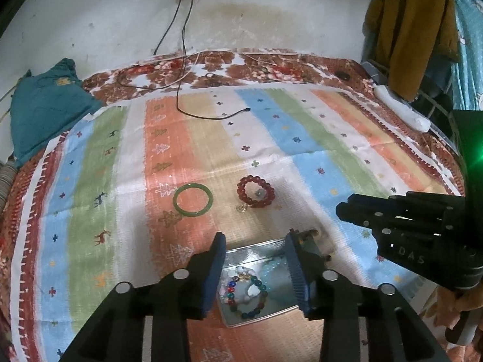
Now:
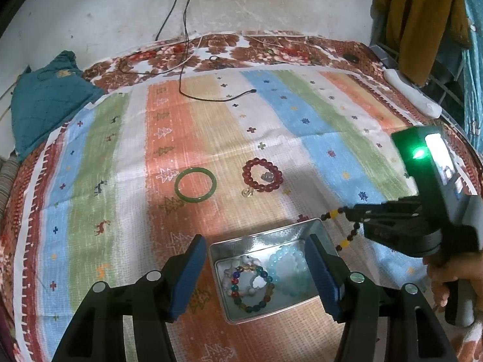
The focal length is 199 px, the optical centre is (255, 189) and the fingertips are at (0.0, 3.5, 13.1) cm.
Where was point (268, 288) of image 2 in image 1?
[262, 296]
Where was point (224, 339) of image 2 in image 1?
[220, 344]
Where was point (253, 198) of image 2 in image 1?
[246, 213]
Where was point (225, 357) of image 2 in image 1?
[222, 360]
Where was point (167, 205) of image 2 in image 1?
[166, 219]
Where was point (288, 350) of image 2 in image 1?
[281, 353]
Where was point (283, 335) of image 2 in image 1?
[276, 340]
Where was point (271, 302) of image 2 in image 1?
[265, 309]
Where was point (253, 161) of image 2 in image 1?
[247, 179]
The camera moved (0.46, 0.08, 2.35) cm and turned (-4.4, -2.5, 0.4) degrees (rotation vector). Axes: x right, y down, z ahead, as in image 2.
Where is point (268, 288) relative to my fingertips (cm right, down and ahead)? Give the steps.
Match in image 1: (262, 296)
Lens distortion: too large to triangulate
Depth ≈ 23.9 cm
Right of the camera ≈ 1.7 cm
Down from the camera ≈ 13.0 cm
From the fingertips = (right, down, depth) − fingertips = (1.7, 13.0, 23.9) − (0.0, 3.5, 13.1) = (1.7, 9.5, 10.8) cm
Between the fingers? no
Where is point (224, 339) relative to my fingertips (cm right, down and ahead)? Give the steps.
Match in image 1: (220, 344)
Lens distortion: too large to triangulate
Depth ≈ 19.1 cm
Right of the camera ≈ -3.8 cm
Down from the camera ≈ 18.4 cm
From the fingertips = (right, down, depth) − fingertips = (-3.8, 18.4, 19.1) − (0.0, 3.5, 13.1) = (-3.8, 14.9, 6.0) cm
Between the fingers? no
